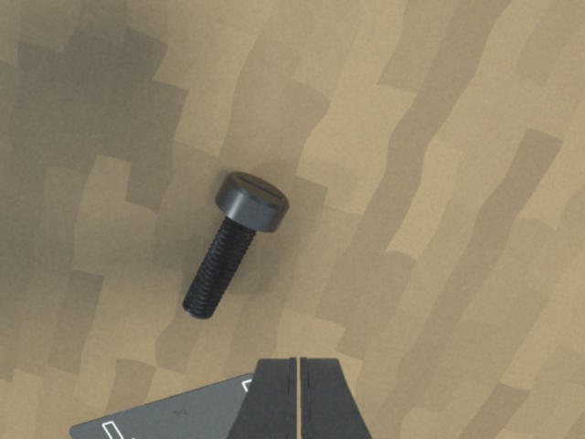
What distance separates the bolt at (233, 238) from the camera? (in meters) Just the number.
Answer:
0.153
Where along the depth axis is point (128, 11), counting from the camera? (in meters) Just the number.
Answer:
0.146
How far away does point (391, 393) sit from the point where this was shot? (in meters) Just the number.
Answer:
0.195
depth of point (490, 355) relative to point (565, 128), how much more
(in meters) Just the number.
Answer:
0.031
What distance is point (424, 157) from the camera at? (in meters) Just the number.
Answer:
0.161
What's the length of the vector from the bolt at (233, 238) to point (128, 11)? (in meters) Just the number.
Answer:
0.077
